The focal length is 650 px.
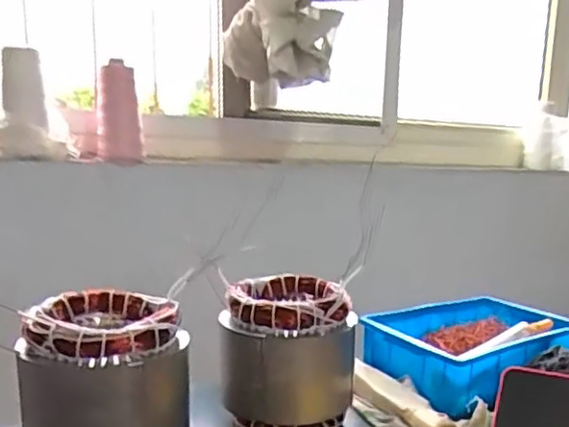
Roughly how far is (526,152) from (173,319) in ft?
4.242

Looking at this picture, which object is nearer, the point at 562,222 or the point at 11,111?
the point at 11,111

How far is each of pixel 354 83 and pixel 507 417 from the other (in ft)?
2.583

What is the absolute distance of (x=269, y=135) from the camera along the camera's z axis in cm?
137.3

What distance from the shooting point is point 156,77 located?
1.755 metres

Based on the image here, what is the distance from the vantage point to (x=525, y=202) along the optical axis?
1472mm

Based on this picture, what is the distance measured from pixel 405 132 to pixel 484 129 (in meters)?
0.239

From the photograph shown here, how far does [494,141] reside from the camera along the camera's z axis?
160.7 cm

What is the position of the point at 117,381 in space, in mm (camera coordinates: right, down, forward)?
(-151, 154, 600)

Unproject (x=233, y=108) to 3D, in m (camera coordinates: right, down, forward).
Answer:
(-0.096, -0.201, 1.343)

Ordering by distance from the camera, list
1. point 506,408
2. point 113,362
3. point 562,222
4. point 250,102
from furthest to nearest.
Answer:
point 562,222 → point 250,102 → point 506,408 → point 113,362

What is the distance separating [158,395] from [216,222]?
22.93 inches

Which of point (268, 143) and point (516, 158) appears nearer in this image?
point (268, 143)

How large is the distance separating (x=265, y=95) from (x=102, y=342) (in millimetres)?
835

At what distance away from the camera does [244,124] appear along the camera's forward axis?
4.444ft

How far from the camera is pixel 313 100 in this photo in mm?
1430

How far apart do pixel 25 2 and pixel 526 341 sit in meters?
1.113

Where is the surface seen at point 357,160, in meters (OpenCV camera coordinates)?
(0.163, -0.115, 1.452)

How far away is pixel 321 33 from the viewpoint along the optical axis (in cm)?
120.2

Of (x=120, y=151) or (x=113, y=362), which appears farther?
(x=120, y=151)

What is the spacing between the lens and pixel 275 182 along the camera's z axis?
1245mm

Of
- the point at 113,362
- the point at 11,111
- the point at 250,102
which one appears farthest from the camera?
the point at 250,102

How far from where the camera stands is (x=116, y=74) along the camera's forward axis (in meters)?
1.125
